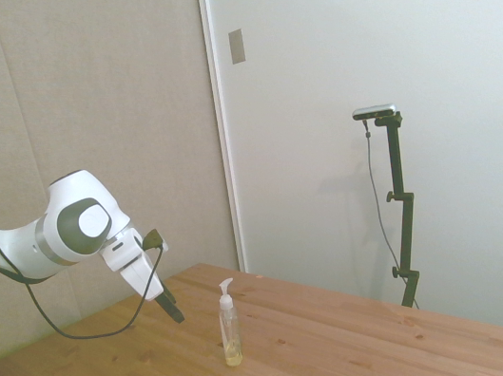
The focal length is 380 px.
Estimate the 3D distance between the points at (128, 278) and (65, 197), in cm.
17.2
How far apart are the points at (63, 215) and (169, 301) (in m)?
0.263
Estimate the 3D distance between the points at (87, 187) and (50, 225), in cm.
10.4
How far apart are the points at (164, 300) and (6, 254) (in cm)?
27.6
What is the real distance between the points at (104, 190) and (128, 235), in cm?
9.3
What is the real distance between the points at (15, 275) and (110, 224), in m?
0.170
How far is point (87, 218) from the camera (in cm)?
61.4
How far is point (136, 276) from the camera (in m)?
0.669
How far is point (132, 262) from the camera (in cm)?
67.4
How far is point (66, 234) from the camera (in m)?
0.582
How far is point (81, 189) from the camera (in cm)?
65.3
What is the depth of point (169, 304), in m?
0.747
